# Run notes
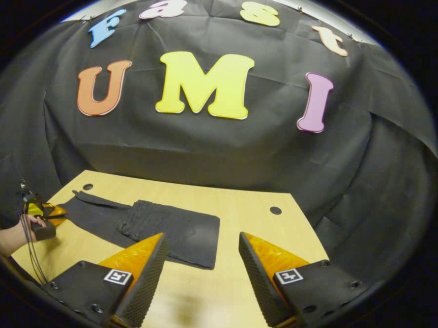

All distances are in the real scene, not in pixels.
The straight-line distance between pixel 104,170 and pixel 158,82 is 54.6 cm.
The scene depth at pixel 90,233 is 33.5 cm.
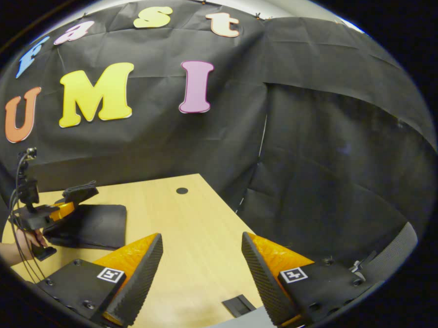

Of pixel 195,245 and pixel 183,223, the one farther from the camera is pixel 183,223.
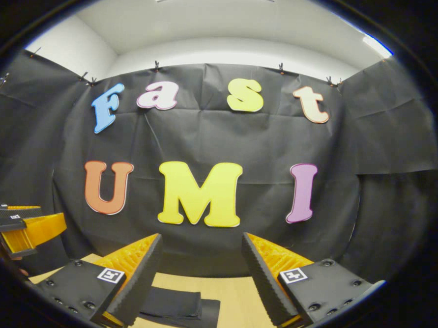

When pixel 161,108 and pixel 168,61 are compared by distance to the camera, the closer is pixel 161,108.
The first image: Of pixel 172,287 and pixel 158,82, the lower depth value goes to pixel 172,287.
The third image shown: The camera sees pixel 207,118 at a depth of 74.9 cm.
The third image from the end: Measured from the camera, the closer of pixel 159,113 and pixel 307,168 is pixel 159,113.
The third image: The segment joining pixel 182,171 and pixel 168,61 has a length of 104.3 cm.
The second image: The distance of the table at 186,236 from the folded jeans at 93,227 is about 33.5 cm.
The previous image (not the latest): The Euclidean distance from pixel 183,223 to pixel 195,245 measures 10.9 cm.
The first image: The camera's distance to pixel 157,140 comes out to 61.0 cm.
